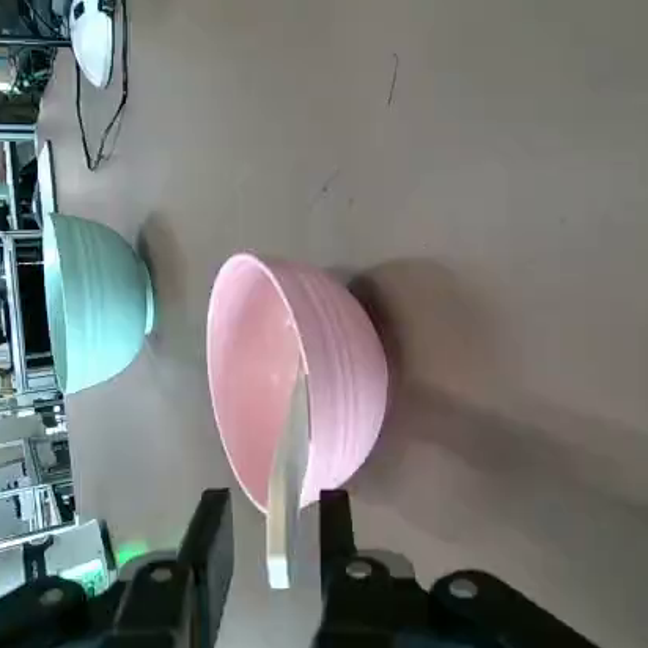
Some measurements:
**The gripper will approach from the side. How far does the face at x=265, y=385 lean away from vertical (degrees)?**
28 degrees

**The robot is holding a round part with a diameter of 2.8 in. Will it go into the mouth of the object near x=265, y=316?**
yep

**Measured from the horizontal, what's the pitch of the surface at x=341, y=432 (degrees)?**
72 degrees

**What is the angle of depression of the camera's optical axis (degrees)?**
29 degrees

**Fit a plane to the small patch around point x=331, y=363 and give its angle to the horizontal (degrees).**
71 degrees

